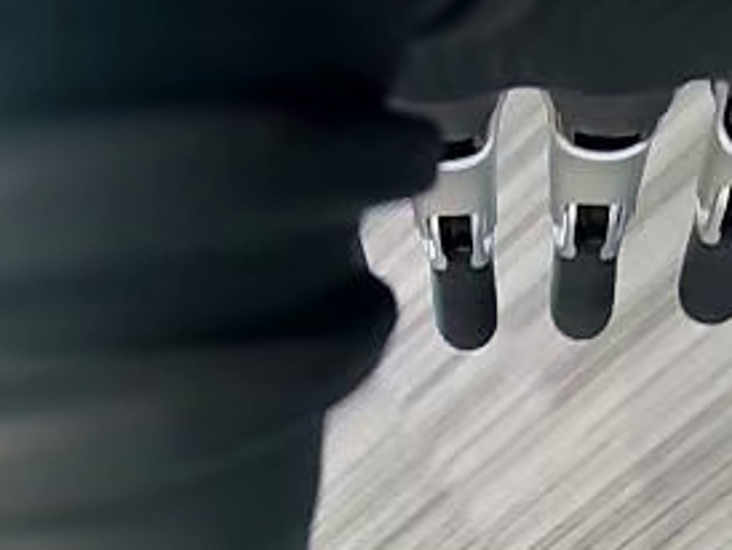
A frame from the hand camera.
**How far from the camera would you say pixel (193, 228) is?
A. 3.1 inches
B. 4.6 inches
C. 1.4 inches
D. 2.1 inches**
D.

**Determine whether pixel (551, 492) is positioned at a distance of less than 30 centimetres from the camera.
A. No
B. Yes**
A.

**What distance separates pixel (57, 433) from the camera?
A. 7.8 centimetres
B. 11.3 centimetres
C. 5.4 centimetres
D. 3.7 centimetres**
C.

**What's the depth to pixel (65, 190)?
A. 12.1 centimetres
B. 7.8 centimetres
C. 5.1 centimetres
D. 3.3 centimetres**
C.

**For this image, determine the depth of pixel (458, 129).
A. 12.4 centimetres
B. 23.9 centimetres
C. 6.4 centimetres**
A.

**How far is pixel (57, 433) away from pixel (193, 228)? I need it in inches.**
0.6 inches.

